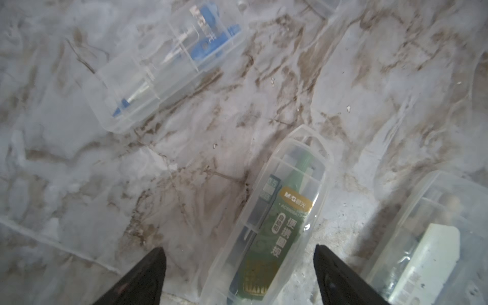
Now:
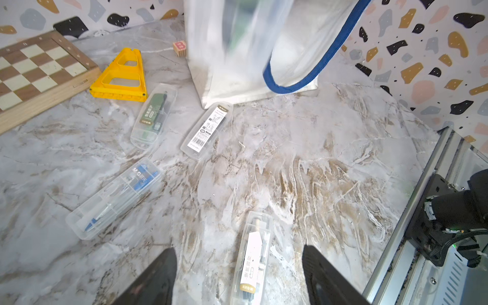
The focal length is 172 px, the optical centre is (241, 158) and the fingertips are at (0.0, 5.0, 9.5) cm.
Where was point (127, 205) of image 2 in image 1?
[176, 88]
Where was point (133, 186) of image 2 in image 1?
[188, 49]
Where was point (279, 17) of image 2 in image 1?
out of view
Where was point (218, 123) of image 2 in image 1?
out of view
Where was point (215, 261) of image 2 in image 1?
[320, 242]
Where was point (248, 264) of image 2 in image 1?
[409, 289]
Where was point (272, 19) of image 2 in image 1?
out of view
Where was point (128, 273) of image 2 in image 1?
[174, 206]
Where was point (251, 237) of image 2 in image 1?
[434, 234]
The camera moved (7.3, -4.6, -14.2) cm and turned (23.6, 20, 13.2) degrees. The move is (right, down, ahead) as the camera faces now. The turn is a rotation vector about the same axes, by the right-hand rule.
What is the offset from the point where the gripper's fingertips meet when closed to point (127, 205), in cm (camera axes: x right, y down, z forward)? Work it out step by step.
Same point in image 1: (176, 88)
Lens distortion: small
Without the rotation = (176, 88) rotated by (-23.6, -20, -13.2) degrees = (92, 182)
Shift in x = 92 − 127 = -35 px
Pixels from centre = 92 − 241 = -149 px
Depth = (focal length × move right − pixels from centre × move ahead) ÷ shift = (172 × 7.3 − (-149) × (-14.2)) ÷ (-35) = (1255.6 − 2115.8) ÷ (-35) = -860.2 ÷ (-35) = 24.6 cm
Right of the camera ≈ -16.3 cm
Down from the camera ≈ 6.2 cm
From the fingertips = (right, down, depth) − fingertips = (-16.3, 6.2, 24.6) − (0.0, 5.0, 9.5) = (-16.3, 1.2, 15.1) cm
Is that point where the fingertips would close? no
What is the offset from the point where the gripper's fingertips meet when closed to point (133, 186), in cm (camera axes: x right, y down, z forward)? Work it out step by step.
Same point in image 1: (188, 49)
Lens distortion: small, but non-square pixels can throw off triangulation
Estimated depth ≈ 25.6 cm
Right of the camera ≈ -16.1 cm
Down from the camera ≈ 3.9 cm
From the fingertips = (right, down, depth) − fingertips = (-16.1, 3.9, 25.6) − (0.0, 5.0, 9.5) = (-16.1, -1.1, 16.1) cm
Is that point where the fingertips would close? no
